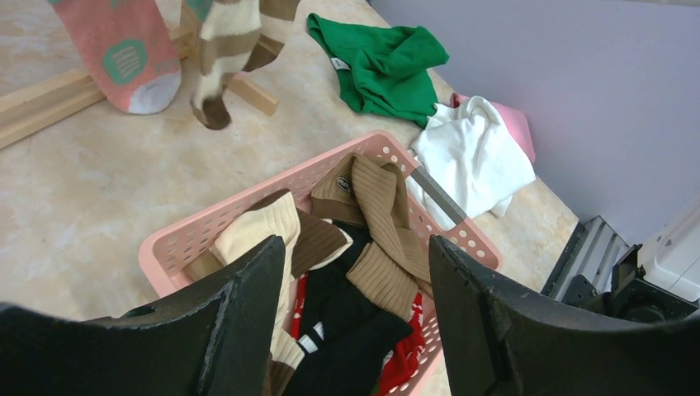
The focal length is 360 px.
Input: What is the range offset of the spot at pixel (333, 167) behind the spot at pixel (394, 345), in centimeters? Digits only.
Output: 7.2
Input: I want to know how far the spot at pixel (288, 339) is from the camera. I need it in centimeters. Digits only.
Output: 30.5
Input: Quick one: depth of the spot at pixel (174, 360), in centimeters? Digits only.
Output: 6.0
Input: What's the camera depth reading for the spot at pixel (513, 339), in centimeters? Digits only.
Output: 7.1
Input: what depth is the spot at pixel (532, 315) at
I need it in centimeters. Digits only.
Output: 6.8
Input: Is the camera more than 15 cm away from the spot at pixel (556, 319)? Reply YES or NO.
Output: NO
